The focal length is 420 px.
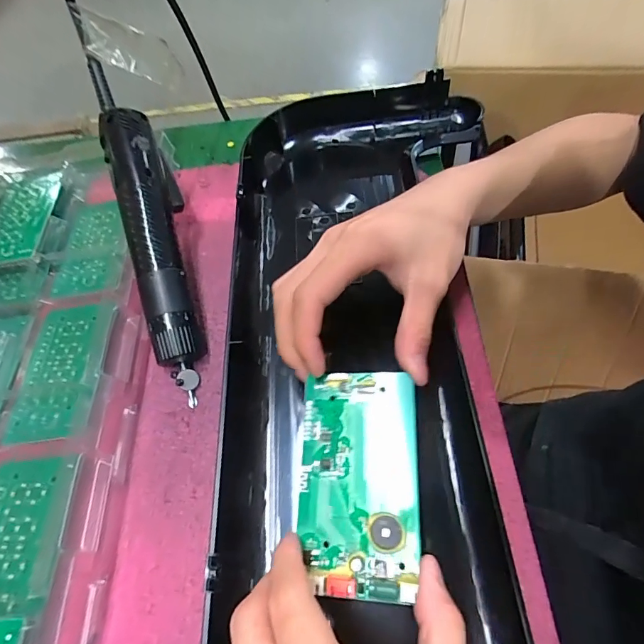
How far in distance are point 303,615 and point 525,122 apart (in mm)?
1048

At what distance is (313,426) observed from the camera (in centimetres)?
23.0

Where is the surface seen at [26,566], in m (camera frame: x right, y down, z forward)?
(-0.163, 0.135, 0.232)

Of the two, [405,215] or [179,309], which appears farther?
[179,309]

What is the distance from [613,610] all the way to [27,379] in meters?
0.479

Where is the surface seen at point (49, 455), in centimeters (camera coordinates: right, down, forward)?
(-17.3, 8.5, 26.7)

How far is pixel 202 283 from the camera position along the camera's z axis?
0.338 m

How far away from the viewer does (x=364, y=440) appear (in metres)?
0.223

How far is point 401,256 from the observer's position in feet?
0.756

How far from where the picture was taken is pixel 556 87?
85.9cm

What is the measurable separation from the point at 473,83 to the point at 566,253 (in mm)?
515

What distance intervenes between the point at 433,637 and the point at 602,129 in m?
0.356

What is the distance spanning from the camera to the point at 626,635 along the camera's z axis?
32.1 centimetres

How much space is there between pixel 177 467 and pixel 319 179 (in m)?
0.275

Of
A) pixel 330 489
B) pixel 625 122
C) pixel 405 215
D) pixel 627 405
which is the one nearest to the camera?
pixel 330 489

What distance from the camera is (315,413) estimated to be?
0.232m

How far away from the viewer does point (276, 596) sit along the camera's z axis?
0.165 metres

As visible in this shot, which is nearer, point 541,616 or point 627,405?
point 541,616

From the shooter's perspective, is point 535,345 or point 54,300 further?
point 535,345

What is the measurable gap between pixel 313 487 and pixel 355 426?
0.124 feet

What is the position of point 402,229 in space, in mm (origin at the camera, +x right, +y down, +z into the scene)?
(44, -51, 230)

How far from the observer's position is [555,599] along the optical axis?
1.147ft

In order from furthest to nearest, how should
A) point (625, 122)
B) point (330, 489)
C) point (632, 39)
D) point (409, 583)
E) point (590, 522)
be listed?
point (632, 39), point (590, 522), point (625, 122), point (330, 489), point (409, 583)
